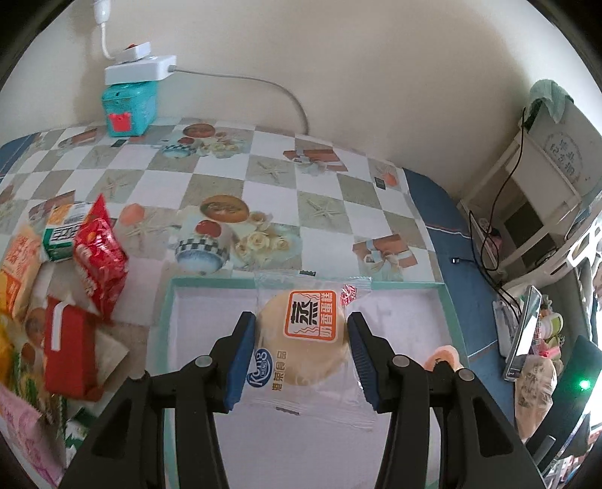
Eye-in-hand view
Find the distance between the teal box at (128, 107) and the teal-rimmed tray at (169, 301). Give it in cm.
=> About 29.5 centimeters.
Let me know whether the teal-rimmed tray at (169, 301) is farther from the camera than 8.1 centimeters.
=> yes
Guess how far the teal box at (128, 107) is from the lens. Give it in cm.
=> It's roughly 20.6 centimeters from the lens.
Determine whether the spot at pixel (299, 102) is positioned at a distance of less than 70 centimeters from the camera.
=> yes
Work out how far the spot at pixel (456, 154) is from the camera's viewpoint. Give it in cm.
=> Estimated at 40.3 centimeters.
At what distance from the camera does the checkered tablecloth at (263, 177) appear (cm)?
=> I'd estimate 28.2 centimeters.
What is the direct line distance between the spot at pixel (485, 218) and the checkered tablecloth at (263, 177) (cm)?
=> The distance is about 67.1 centimeters.
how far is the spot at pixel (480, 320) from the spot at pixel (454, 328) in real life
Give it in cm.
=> I'd say 12.7 centimeters.
